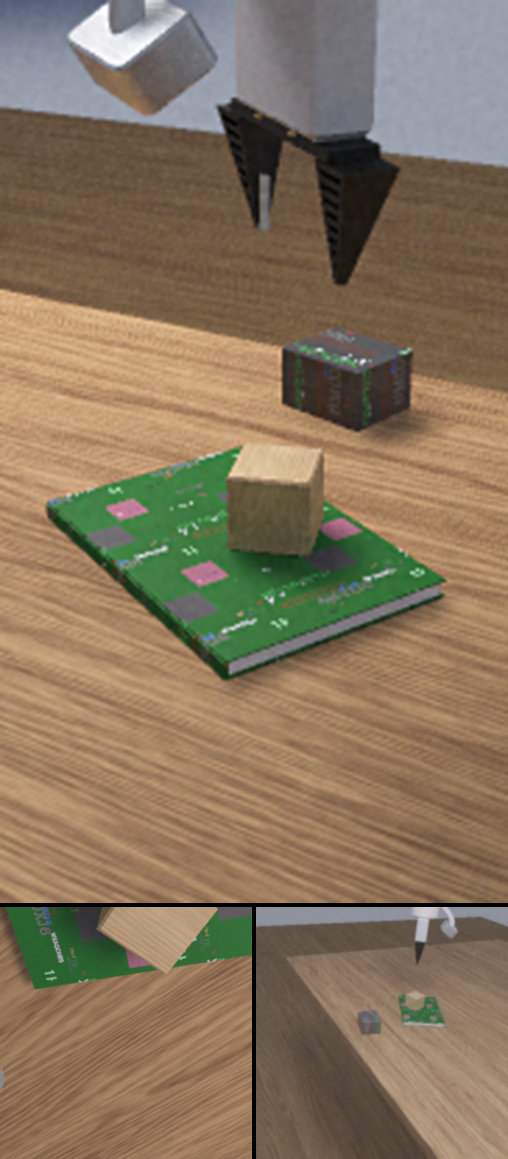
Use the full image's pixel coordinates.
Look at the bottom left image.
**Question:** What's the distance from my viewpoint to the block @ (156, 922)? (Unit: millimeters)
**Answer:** Roughly 185 mm

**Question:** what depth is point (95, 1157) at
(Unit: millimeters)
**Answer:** Roughly 339 mm

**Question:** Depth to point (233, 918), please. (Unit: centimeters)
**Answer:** Roughly 22.2 cm

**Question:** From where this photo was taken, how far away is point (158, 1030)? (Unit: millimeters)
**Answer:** Roughly 272 mm

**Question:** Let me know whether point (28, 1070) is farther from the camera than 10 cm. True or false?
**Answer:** True

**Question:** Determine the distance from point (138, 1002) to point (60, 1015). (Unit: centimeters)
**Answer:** Roughly 5.1 cm

